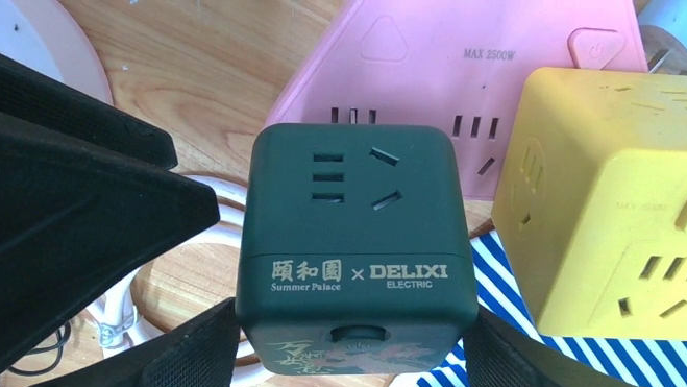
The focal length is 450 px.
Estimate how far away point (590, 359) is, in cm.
21.4
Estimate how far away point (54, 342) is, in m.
0.227
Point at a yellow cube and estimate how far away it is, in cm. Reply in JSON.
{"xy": [653, 211], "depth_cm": 10.3}
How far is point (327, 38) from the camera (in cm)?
13.6
